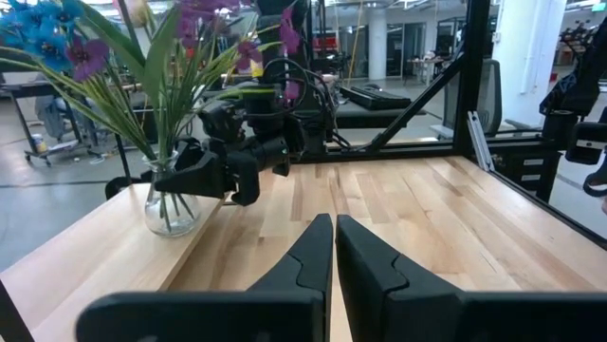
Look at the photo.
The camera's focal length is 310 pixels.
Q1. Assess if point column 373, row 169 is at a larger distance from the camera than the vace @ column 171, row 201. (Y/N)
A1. Y.

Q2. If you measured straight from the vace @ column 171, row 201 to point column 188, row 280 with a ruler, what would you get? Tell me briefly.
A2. The distance of the vace @ column 171, row 201 from point column 188, row 280 is about 114 millimetres.

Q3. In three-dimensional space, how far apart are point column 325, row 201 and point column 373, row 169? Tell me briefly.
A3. A string stretched from point column 325, row 201 to point column 373, row 169 would measure 199 millimetres.

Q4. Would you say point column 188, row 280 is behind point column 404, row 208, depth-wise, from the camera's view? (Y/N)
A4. N.

